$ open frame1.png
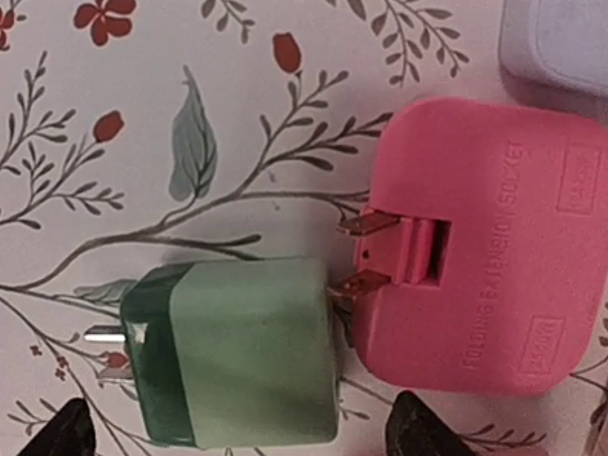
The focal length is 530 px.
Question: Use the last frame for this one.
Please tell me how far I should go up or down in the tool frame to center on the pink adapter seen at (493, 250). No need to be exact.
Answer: Up 28 mm.

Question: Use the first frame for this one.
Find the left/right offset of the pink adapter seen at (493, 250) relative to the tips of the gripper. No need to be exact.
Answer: Right 52 mm.

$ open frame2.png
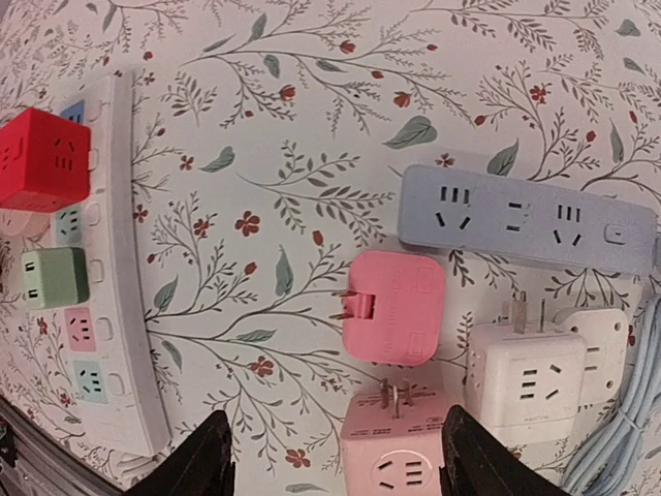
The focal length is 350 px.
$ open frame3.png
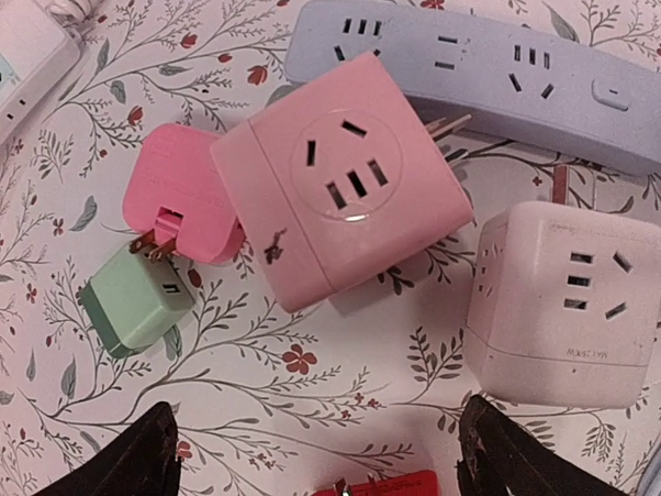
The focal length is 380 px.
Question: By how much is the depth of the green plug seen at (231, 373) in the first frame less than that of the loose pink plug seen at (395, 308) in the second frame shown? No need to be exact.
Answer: 92 mm.

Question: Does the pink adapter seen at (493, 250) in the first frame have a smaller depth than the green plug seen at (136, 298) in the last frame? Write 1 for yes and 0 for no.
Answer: 1

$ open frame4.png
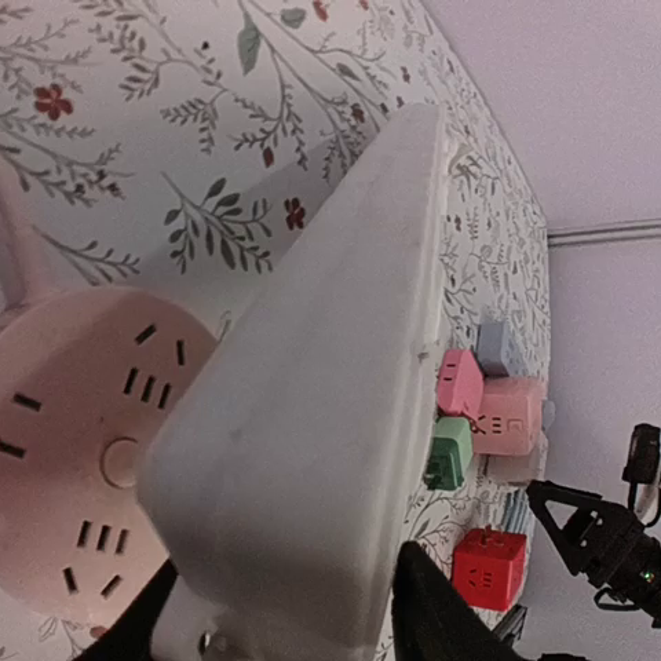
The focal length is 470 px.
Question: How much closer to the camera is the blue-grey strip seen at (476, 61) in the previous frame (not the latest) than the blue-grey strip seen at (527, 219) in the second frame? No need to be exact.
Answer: 48 mm.

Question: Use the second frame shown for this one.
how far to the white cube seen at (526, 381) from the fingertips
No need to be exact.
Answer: 107 mm.

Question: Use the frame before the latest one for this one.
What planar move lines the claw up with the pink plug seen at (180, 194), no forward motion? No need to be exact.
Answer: Left 60 mm, then up 34 mm.

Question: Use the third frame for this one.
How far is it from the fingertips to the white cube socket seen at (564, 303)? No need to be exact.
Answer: 75 mm.

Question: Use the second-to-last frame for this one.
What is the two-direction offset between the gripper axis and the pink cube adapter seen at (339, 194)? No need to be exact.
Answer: Right 6 mm, then up 54 mm.

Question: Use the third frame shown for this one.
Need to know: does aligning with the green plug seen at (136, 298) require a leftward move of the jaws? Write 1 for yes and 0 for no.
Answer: 1

